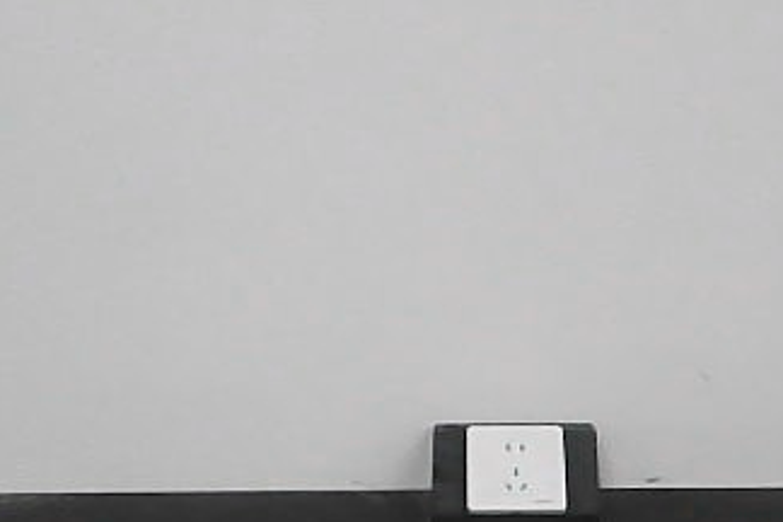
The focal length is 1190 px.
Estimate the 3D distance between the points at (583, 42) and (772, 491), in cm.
43.8
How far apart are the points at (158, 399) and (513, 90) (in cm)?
41.5
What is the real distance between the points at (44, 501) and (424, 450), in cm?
35.5
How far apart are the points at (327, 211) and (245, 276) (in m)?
0.091
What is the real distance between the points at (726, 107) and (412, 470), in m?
0.421
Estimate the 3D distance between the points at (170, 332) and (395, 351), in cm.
19.5
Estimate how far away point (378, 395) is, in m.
1.071
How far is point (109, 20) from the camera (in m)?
0.935
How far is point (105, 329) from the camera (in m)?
1.038
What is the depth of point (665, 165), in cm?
98.4
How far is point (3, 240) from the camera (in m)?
1.008
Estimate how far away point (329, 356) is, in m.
1.048
